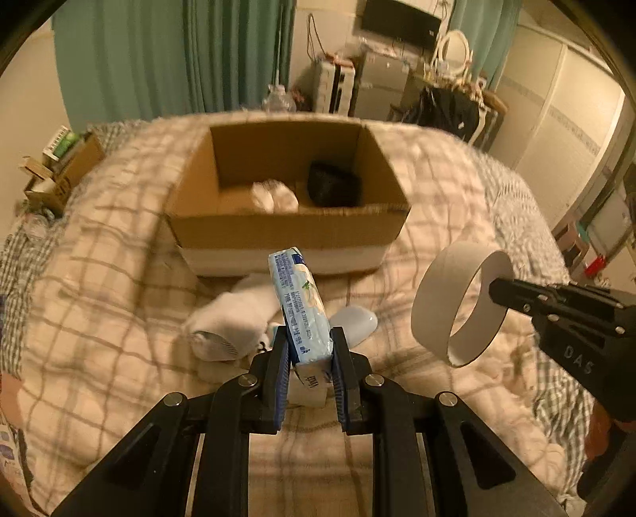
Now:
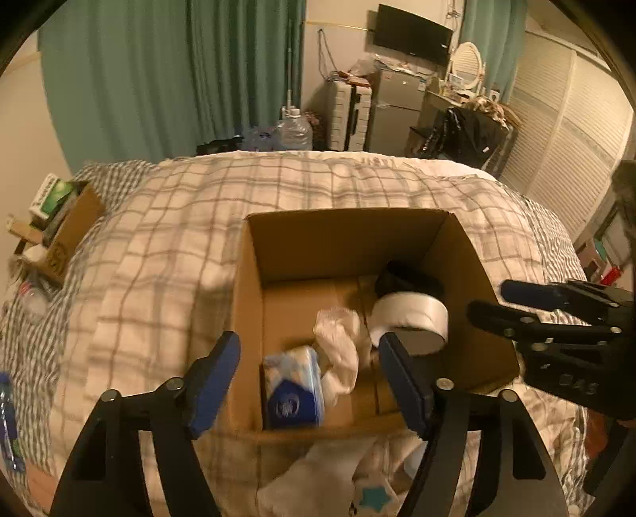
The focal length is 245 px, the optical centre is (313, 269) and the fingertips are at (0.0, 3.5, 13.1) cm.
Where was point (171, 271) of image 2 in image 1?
[155, 178]
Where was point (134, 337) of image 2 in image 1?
[119, 220]
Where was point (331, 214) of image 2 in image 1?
[272, 125]
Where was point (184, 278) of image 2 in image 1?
[163, 180]
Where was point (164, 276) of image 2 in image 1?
[149, 181]
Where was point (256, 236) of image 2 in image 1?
[215, 142]
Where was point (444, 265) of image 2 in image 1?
[362, 163]
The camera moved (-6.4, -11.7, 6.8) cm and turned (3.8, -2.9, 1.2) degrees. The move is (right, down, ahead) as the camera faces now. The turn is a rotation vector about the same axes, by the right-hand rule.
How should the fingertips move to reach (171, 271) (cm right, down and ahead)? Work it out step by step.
In image 1: (155, 178)
Lens distortion: too large to triangulate
Depth ≈ 25.3 cm
Right of the camera ≈ -16.6 cm
Down from the camera ≈ 0.3 cm
Offset = (right, down, depth) - fingertips = (-16.6, 0.3, 25.3) - (0.0, 3.5, 13.1) = (-16.6, -3.2, 12.2) cm
Is that point where the fingertips would close? no
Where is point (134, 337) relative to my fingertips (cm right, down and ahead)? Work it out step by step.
In image 1: (119, 220)
Lens distortion: too large to triangulate
Depth ≈ 19.7 cm
Right of the camera ≈ -18.6 cm
Down from the camera ≈ 7.1 cm
Offset = (right, down, depth) - fingertips = (-18.6, 7.1, 19.7) - (0.0, 3.5, 13.1) = (-18.6, 3.6, 6.6) cm
Is that point where the fingertips would close? no
